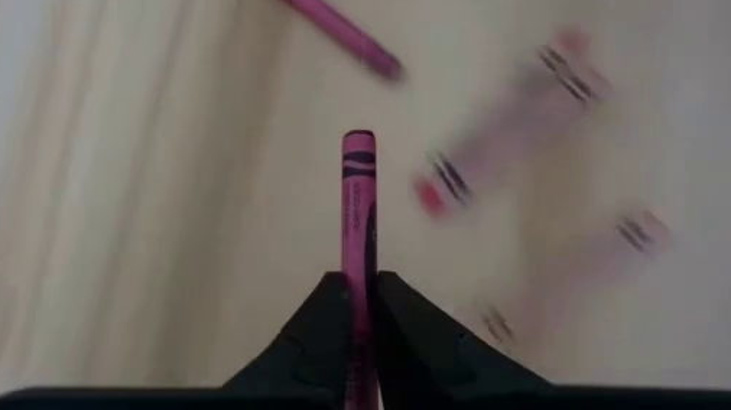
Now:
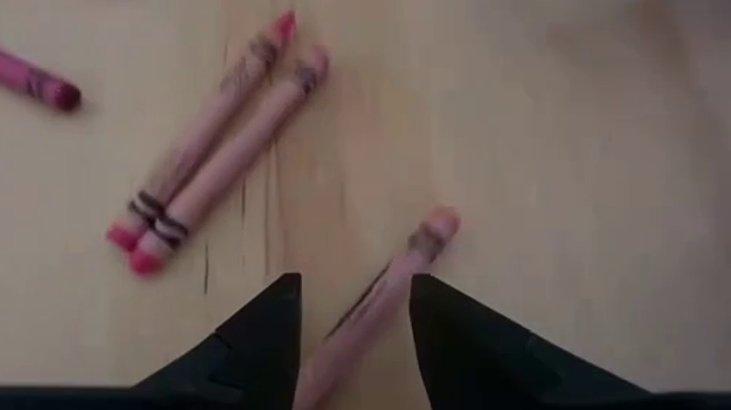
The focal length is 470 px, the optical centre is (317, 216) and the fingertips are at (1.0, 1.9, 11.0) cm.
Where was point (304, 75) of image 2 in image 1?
[578, 86]
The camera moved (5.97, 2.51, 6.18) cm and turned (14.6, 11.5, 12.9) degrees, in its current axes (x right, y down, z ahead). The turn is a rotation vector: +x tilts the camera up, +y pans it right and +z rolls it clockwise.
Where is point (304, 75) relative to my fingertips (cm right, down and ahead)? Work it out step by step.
Match in image 1: (578, 86)
Lens distortion: small
With the camera's turn undone = (578, 86) rotated by (-14.6, -11.5, -12.9) degrees = (439, 175)
Disparity in x = 439 − 304 = 135 px
Pixels from centre = 439 − 317 = 122 px
Depth = (focal length × move right − pixels from centre × move ahead) ÷ disparity = (470 × 5.97 − 122 × 6.18) ÷ 135 = (2805.9 − 753.96) ÷ 135 = 2051.94 ÷ 135 = 15.2 cm
Right of the camera = (x − centre x) × depth ÷ focal length = (304 − 317) × 15.2 ÷ 470 = -0.4 cm
Down from the camera = (y − centre y) × depth ÷ focal length = (75 − 216) × 15.2 ÷ 470 = -4.6 cm
Offset = (right, down, depth) − fingertips = (-0.4, -4.6, 15.2) − (1.0, 1.9, 11.0) = (-1.4, -6.5, 4.2) cm
Between the fingers? no
